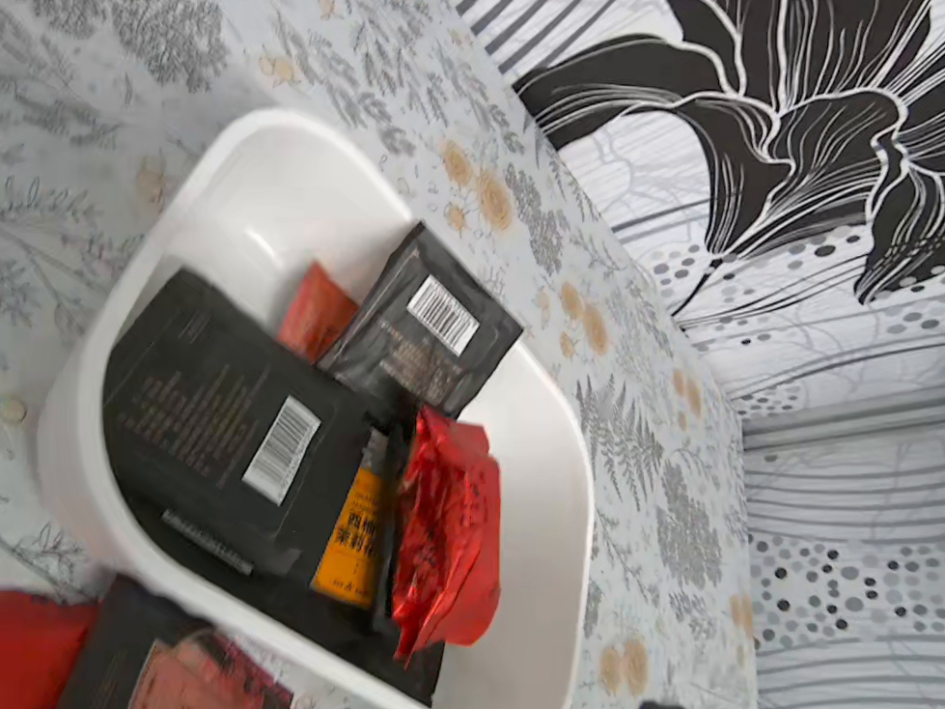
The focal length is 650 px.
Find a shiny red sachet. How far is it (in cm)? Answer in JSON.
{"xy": [444, 595], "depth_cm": 24.7}
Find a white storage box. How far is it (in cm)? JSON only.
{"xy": [284, 201], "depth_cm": 26.1}
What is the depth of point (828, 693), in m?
0.672
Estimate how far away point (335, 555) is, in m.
0.250
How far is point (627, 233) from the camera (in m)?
0.616
